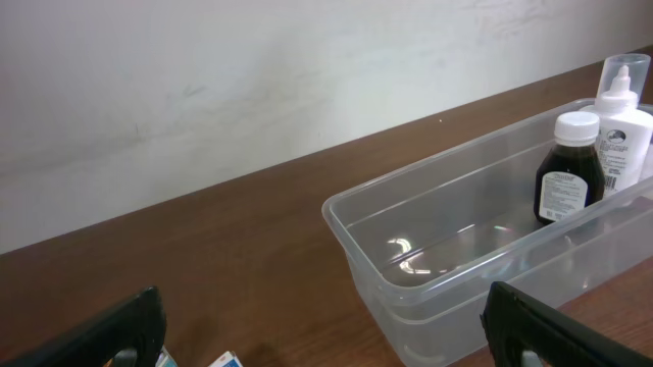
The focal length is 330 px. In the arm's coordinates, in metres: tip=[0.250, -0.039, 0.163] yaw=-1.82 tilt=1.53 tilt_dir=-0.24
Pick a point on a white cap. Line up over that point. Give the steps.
White cap: at (576, 123)
Going straight down, the gripper lands: below the picture
Offset right in the picture ≈ 0.205 m
Offset up in the picture ≈ 0.200 m
Picture right, in the arm's axes = (cos(yaw), sin(yaw)) = (cos(-1.82), sin(-1.82)) = (-0.247, -0.969)
Picture up, in the arm's axes = (-sin(yaw), cos(yaw)) = (0.969, -0.247)
Move = offset right × picture right + offset up × picture up = 0.205 × (-0.247, -0.969) + 0.200 × (0.969, -0.247) = (0.143, -0.248) m
Target = tip + move = (0.250, -0.039) + (0.143, -0.248) = (0.393, -0.287) m
Distance to move = √(0.143² + (-0.248)²) = 0.286 m
Lined up before the move (within 0.02 m)? 0.286 ≥ 0.02, so no
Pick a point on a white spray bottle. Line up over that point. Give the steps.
White spray bottle: at (626, 122)
Going straight down, the gripper lands: below the picture
Offset right in the picture ≈ 0.264 m
Offset up in the picture ≈ 0.221 m
Picture right, in the arm's axes = (cos(yaw), sin(yaw)) = (cos(-1.82), sin(-1.82)) = (-0.247, -0.969)
Picture up, in the arm's axes = (-sin(yaw), cos(yaw)) = (0.969, -0.247)
Move = offset right × picture right + offset up × picture up = 0.264 × (-0.247, -0.969) + 0.221 × (0.969, -0.247) = (0.149, -0.310) m
Target = tip + move = (0.250, -0.039) + (0.149, -0.310) = (0.399, -0.349) m
Distance to move = √(0.149² + (-0.310)²) = 0.344 m
Lined up before the move (within 0.02 m)? 0.344 ≥ 0.02, so no
